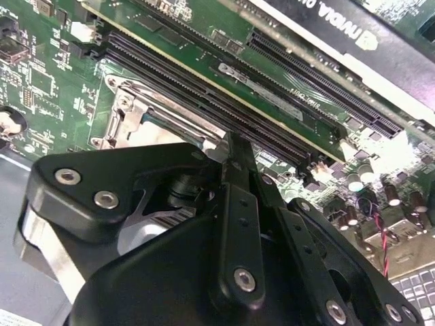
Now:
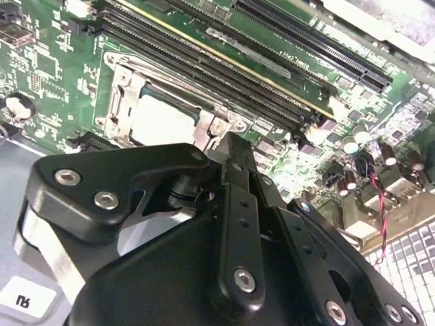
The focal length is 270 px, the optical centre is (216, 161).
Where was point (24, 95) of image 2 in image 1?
[14, 109]
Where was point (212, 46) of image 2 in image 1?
[224, 85]
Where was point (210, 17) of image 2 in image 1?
[221, 50]
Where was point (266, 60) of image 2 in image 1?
[278, 99]
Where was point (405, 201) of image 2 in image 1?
[405, 240]
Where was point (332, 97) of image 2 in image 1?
[342, 140]
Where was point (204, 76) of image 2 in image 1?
[211, 107]
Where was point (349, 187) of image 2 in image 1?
[350, 223]
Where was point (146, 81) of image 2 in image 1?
[149, 108]
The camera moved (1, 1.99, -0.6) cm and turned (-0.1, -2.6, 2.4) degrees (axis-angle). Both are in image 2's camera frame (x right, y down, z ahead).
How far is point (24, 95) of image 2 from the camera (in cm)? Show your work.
In image 1: (14, 109)
Lens distortion: small
Without the rotation = (14, 109) rotated by (0.1, 2.6, -2.4) degrees = (31, 118)
Parallax in y = 118 - 95 = 23 px
Pixels from centre = 118 - 161 = -43 px
Depth = (focal length · move down - pixels from centre · move ahead) / parallax = (270 · 1.99 - (-43) · (-0.6)) / 23 = (537.3 - 25.8) / 23 = 511.5 / 23 = 22.2 cm
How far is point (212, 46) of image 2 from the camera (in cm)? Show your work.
In image 1: (224, 85)
Lens distortion: small
Without the rotation = (224, 85) rotated by (0.1, 2.6, -2.4) degrees = (233, 84)
Parallax in y = 84 - 46 = 38 px
Pixels from centre = 84 - 161 = -77 px
Depth = (focal length · move down - pixels from centre · move ahead) / parallax = (270 · 1.99 - (-77) · (-0.6)) / 38 = (537.3 - 46.2) / 38 = 491.1 / 38 = 12.9 cm
